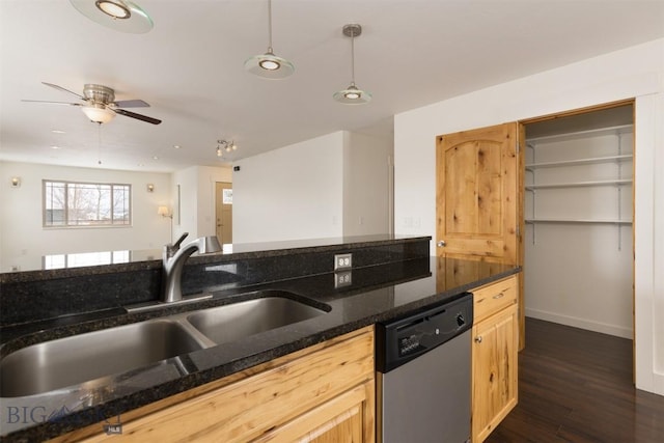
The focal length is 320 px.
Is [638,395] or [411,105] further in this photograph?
[411,105]

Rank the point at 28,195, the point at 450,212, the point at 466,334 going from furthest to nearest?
the point at 28,195 > the point at 450,212 > the point at 466,334

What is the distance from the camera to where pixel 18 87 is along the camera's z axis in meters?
3.05

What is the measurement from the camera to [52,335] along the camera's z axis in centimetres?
88

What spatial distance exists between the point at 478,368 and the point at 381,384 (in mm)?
724

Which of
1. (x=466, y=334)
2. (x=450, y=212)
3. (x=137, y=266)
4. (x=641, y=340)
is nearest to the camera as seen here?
(x=137, y=266)

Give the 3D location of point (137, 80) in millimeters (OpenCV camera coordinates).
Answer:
(-1752, -1271, 2889)

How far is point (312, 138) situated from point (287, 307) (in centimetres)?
413

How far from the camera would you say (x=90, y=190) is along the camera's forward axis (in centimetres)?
828

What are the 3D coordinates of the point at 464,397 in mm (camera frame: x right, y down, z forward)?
(593, 791, 1438)

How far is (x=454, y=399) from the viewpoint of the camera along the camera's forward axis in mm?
1384

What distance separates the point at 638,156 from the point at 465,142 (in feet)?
4.19

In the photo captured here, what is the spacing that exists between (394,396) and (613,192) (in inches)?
139

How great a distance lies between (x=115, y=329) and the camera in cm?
98

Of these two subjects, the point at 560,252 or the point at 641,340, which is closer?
the point at 641,340

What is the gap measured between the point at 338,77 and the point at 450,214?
68.9 inches

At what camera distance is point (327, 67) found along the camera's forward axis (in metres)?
2.67

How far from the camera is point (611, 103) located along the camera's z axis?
93.6 inches

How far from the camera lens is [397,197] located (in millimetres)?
3832

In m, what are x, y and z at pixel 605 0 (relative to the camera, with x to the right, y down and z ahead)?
(1.57, -1.27, 1.84)

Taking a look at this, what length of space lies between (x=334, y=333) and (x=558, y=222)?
3765 mm

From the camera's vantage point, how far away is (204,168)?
312 inches

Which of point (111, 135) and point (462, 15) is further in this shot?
point (111, 135)
